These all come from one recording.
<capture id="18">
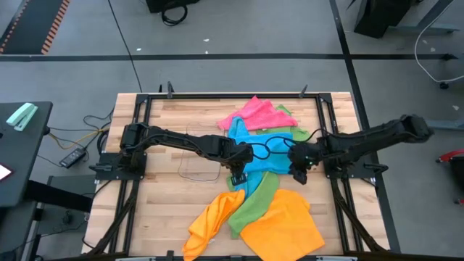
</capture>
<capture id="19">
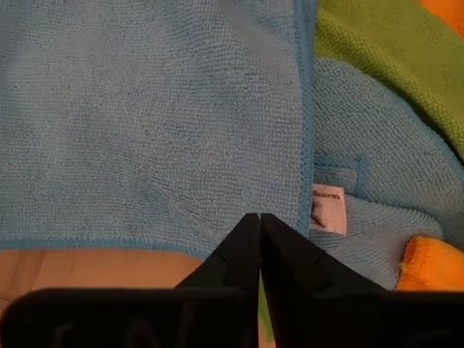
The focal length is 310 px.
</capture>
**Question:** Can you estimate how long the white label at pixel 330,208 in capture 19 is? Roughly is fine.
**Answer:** around 2 cm

